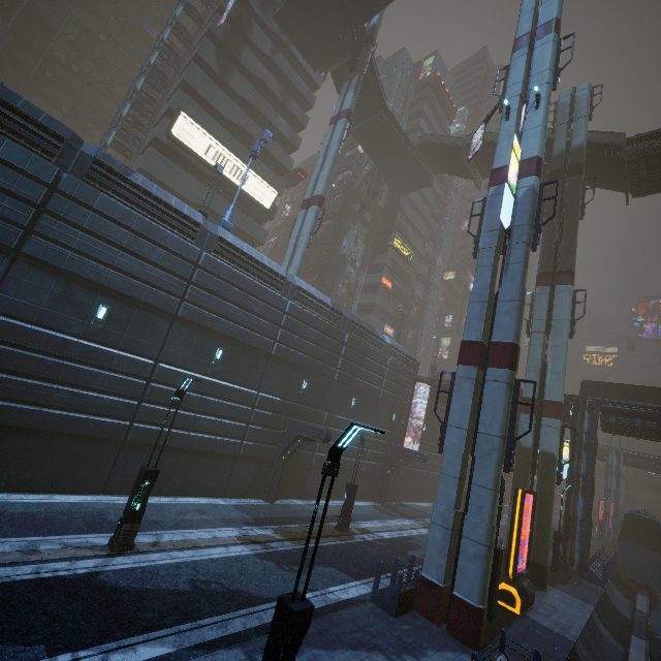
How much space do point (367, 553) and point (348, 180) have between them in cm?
4178

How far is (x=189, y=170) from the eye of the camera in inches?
1145

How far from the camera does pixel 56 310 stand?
1298cm

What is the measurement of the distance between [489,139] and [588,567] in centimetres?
3659

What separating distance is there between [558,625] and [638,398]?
2207 cm

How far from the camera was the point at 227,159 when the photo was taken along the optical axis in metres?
29.6

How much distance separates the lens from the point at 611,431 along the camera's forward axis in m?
24.1

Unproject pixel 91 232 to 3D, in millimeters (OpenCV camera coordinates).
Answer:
(-9857, -4024, 13625)

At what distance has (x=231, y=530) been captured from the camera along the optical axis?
46.8 feet

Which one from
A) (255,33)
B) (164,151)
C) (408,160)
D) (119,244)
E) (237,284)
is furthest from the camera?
(408,160)

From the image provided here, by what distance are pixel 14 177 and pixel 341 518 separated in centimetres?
2072

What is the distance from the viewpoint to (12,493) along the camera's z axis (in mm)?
12141

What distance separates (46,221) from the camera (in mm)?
12586

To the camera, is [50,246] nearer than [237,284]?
Yes

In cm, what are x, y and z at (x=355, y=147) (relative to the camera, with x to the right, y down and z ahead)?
(362, -2621, 4725)

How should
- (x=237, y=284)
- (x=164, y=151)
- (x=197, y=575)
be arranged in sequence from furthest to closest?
(x=164, y=151)
(x=237, y=284)
(x=197, y=575)

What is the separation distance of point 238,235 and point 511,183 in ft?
82.6

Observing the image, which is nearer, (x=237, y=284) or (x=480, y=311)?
(x=480, y=311)

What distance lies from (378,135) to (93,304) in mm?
36836

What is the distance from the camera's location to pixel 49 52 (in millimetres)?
42188

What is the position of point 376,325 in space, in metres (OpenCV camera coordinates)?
(6.07, -0.61, 43.62)

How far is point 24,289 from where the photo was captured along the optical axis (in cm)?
1231
